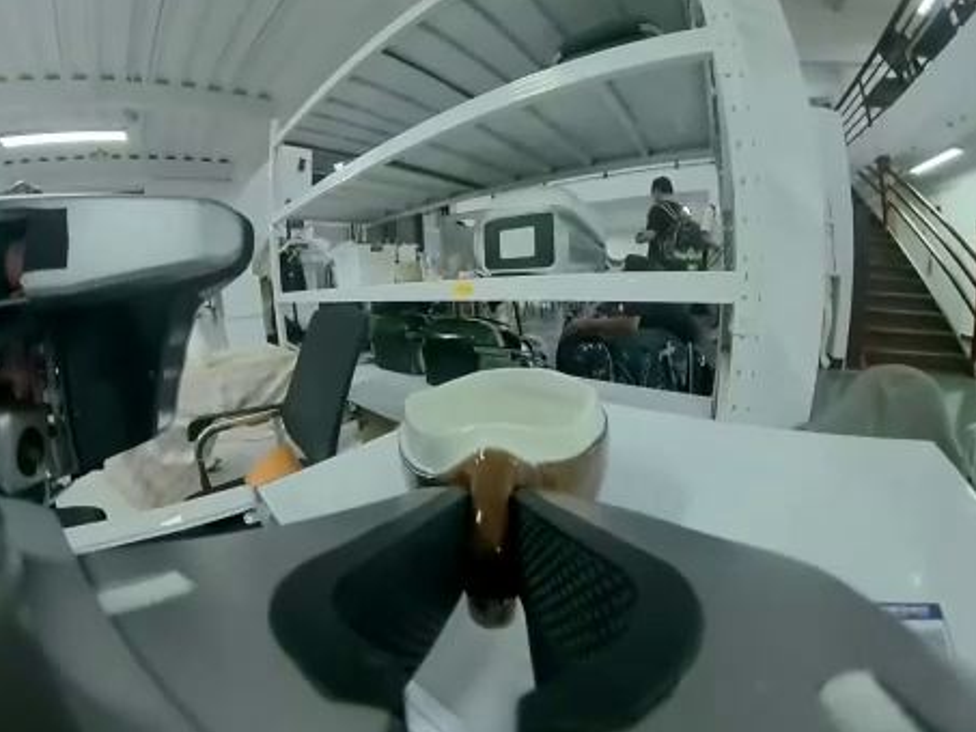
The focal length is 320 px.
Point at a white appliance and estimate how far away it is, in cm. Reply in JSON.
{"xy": [539, 231], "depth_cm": 78.4}
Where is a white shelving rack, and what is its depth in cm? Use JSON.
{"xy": [524, 119], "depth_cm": 70.5}
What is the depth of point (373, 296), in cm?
95.6
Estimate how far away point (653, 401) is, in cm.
97.2
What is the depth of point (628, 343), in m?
1.403
